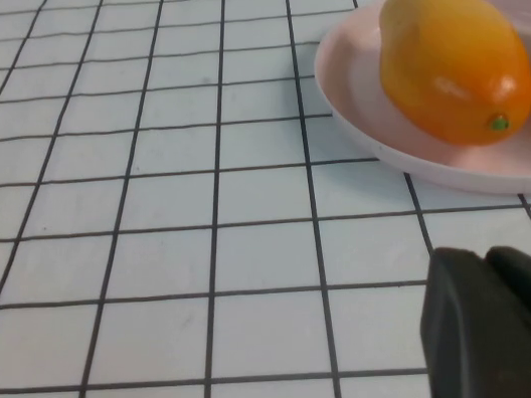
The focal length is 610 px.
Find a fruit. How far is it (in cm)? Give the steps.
Location: (454, 61)
Opposite edges: (380, 63), (529, 63)
Span in pixels = 529 - 380 = 149 px
Actual span ~ 7.2 cm
Distance = focal length * actual span / span in pixels = 610 * 7.2 / 149 = 29.5 cm
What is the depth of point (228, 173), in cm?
32.4
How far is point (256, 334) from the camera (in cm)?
25.0
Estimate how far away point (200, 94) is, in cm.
38.1
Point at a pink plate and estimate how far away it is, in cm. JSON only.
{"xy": [528, 162], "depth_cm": 30.4}
